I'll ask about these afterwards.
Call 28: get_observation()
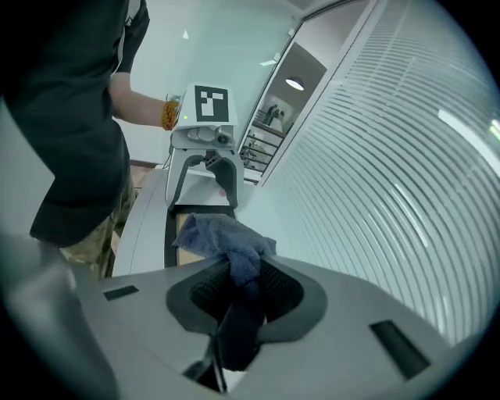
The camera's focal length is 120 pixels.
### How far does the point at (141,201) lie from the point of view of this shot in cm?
roughly 15.5cm

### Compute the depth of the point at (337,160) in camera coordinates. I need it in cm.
roughly 32.8cm

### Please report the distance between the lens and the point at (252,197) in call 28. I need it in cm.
roughly 27.5cm

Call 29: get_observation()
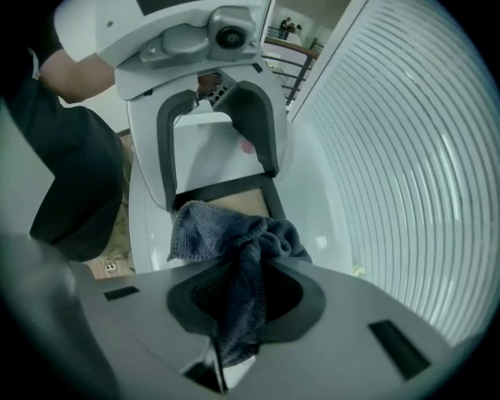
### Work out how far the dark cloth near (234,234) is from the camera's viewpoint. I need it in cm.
roughly 10.6cm

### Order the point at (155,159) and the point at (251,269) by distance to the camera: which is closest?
the point at (155,159)

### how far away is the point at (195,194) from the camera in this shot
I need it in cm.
roughly 11.3cm

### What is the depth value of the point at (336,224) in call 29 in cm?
roughly 14.2cm

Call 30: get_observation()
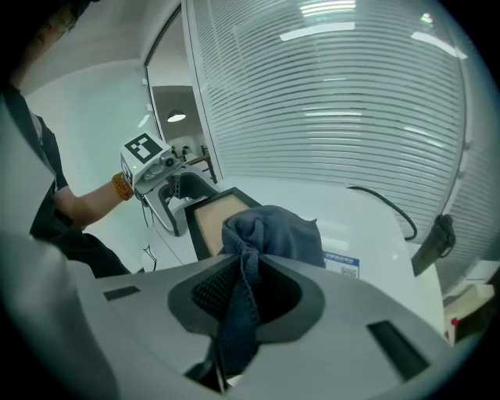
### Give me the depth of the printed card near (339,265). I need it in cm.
roughly 9.0cm

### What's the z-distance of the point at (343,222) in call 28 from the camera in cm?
roughly 28.9cm

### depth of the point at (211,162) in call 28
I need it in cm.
roughly 23.5cm

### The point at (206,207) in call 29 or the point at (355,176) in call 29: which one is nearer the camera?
the point at (206,207) in call 29

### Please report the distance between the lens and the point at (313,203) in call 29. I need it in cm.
roughly 14.4cm

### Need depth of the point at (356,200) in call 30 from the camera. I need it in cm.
roughly 16.4cm

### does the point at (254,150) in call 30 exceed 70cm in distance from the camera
no

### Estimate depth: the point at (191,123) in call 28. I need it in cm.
roughly 12.3cm

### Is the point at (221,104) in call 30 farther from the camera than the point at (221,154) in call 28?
yes

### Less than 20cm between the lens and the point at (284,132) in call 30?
no

